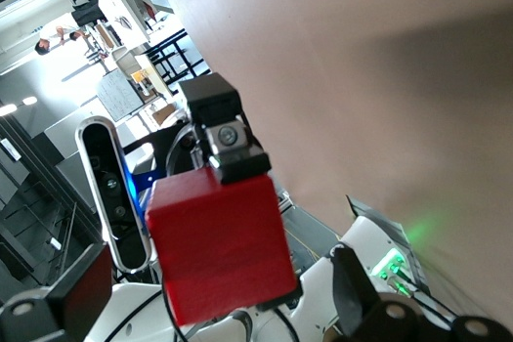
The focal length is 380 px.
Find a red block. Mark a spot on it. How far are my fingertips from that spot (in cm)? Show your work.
Where the fingertips would meet: pixel (226, 255), depth ≈ 16.4 cm
Red block: pixel (217, 234), depth ≈ 14.4 cm
Forward = object depth - fingertip depth = 14.4 - 16.4 = -2.0 cm
Right of the fingertips ≈ -0.2 cm
Down from the fingertips ≈ -1.5 cm
Distance = √(forward² + right² + down²) = √((-2.0)² + (-0.2)² + (-1.5)²) = 2.5 cm
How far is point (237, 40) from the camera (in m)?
0.993
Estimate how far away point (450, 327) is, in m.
0.099
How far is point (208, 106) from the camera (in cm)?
18.1
